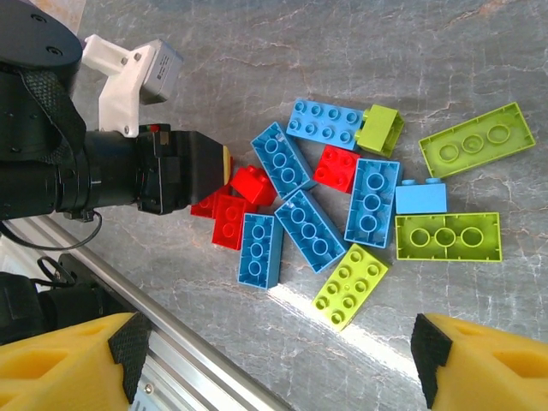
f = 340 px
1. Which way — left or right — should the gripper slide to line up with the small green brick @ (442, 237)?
right
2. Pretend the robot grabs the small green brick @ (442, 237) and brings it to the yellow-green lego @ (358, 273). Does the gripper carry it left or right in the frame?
left
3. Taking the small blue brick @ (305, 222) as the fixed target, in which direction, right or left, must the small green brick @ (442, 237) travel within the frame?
left
